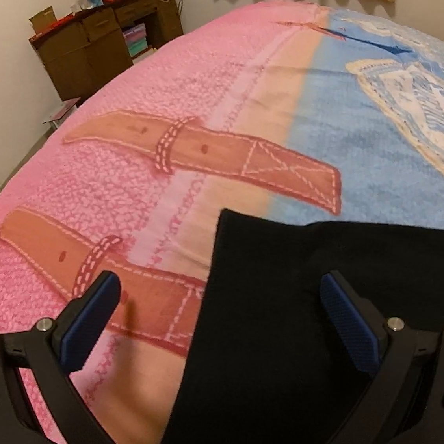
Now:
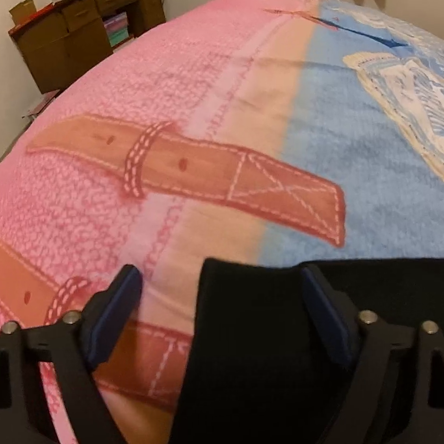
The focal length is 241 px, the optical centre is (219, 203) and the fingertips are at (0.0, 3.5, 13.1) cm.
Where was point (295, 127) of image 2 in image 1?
[298, 121]
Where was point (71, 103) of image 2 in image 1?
[105, 103]
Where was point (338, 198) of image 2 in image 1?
[335, 177]
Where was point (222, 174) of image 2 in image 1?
[236, 156]
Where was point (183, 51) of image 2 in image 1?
[203, 60]
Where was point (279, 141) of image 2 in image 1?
[284, 132]
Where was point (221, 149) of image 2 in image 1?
[236, 137]
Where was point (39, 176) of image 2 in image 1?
[79, 159]
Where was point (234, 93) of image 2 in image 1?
[247, 95]
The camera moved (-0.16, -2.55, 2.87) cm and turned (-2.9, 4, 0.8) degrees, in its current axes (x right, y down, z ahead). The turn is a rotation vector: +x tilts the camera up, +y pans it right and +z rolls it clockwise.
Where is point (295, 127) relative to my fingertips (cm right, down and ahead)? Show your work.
Match in image 1: (298, 121)
Lens distortion: too large to triangulate
Depth: about 16.7 cm
Right of the camera: about 5.7 cm
Down from the camera: about -5.7 cm
From the fingertips = (right, down, depth) - fingertips = (5.7, -5.7, 16.7) - (0.0, 3.5, 13.1) = (5.7, -9.2, 3.6) cm
If I closed now, would that point be between the fingertips? no
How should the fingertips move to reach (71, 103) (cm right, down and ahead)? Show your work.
Match in image 1: (105, 103)
Lens distortion: too large to triangulate
Depth: about 19.6 cm
Right of the camera: about -15.0 cm
Down from the camera: about -10.2 cm
From the fingertips = (right, down, depth) - fingertips = (-15.0, -10.2, 19.6) - (0.0, 3.5, 13.1) = (-15.0, -13.7, 6.5) cm
If I closed now, would that point be between the fingertips? no
